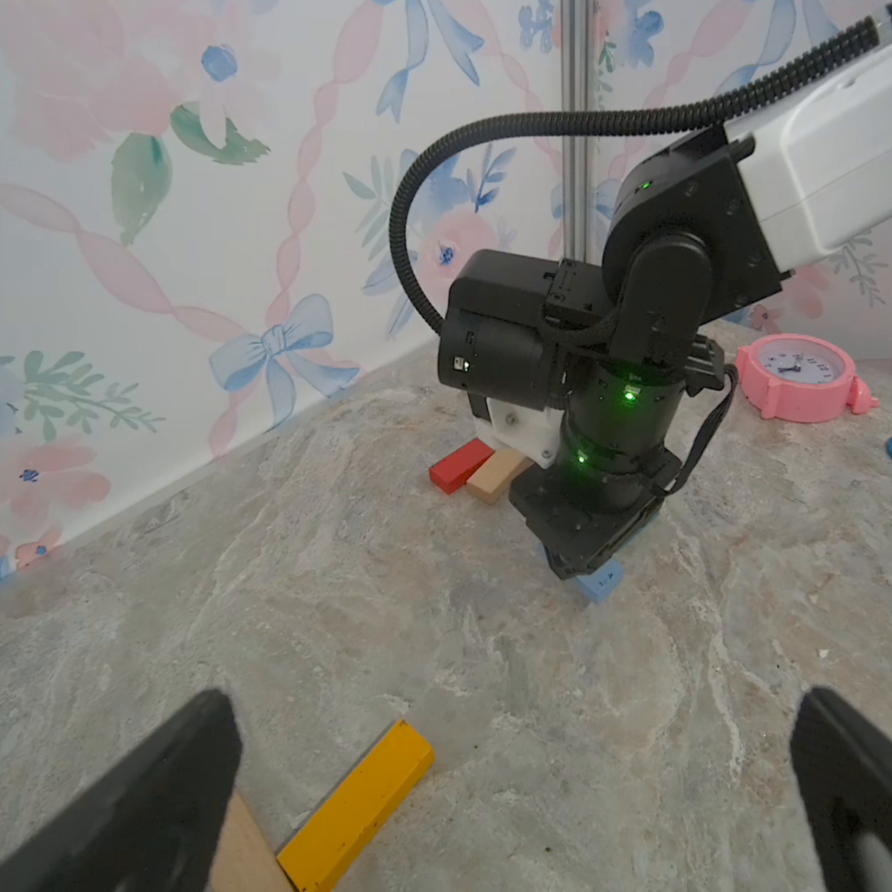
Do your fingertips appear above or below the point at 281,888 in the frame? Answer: Above
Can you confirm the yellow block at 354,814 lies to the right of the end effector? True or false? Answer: False
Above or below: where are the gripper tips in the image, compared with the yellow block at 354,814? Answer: Above
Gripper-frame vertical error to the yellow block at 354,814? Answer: Down by 26.3 cm
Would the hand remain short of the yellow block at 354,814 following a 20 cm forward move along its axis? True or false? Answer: False
